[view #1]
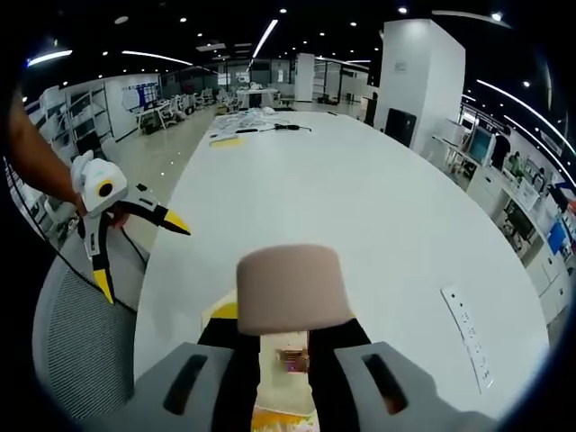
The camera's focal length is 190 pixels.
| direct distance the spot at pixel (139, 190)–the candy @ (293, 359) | 34.1 centimetres. |
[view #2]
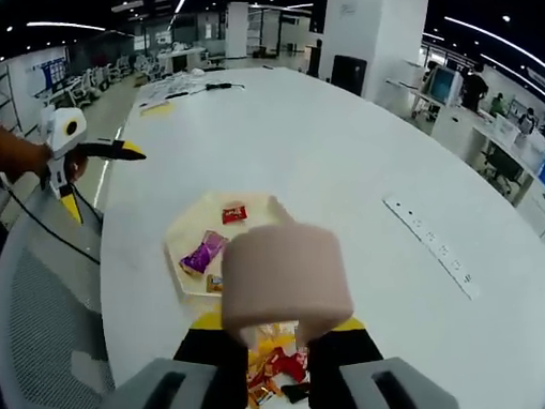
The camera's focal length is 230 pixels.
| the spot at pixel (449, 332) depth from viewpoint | 23.4 centimetres. |
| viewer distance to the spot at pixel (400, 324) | 25.7 centimetres. |
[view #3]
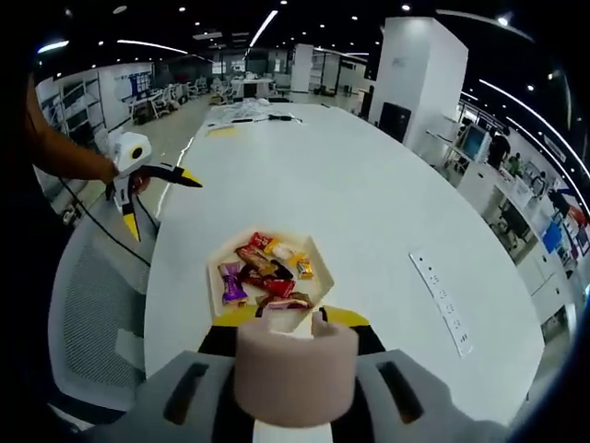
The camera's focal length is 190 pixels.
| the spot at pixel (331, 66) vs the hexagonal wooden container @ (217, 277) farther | The spot at pixel (331, 66). |
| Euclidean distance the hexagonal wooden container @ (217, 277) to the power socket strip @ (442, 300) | 48.2 centimetres. |
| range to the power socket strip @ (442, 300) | 31.7 centimetres. |
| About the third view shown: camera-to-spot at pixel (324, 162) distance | 68.0 centimetres. |
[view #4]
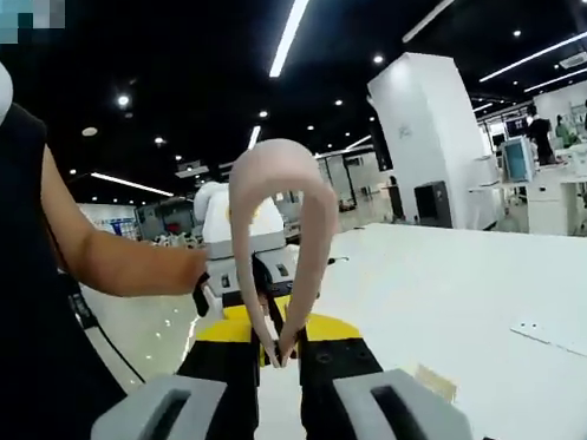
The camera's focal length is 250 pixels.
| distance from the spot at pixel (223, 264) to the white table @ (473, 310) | 64.3 centimetres. |
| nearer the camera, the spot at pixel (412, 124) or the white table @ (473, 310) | The white table @ (473, 310). |
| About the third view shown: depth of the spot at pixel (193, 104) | 511.6 centimetres. |
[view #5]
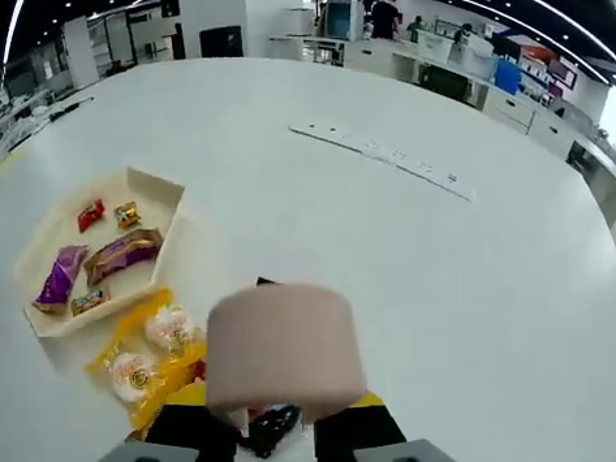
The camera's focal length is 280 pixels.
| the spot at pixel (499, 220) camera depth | 30.2 centimetres. |
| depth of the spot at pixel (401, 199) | 30.9 centimetres. |
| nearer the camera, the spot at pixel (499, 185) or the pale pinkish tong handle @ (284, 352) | The pale pinkish tong handle @ (284, 352). |
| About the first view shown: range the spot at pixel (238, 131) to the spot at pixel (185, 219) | 69.1 centimetres. |
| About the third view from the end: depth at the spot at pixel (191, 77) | 465.9 centimetres. |
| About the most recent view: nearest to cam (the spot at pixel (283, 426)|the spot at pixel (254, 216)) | The spot at pixel (283, 426). |
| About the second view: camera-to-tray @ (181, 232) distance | 35.0 centimetres. |
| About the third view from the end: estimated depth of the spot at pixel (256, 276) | 32.0 centimetres. |
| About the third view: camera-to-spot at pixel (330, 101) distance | 471.3 centimetres. |
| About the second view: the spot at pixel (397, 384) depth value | 4.3 centimetres. |
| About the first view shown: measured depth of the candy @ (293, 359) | 19.6 centimetres. |
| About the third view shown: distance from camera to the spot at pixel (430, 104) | 182.8 centimetres. |
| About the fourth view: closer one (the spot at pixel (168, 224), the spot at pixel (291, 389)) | The spot at pixel (291, 389). |
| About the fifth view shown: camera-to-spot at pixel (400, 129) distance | 46.4 centimetres. |
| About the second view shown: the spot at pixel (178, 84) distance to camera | 107.3 centimetres. |
